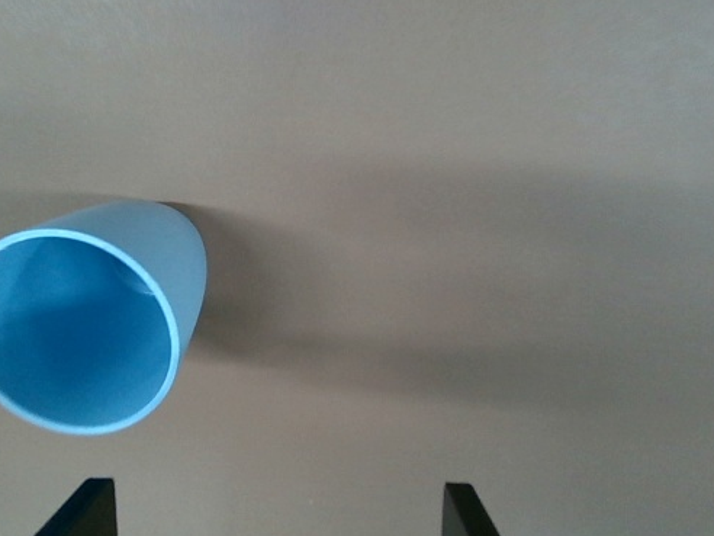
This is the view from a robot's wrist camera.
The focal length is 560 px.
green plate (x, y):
Not in frame.
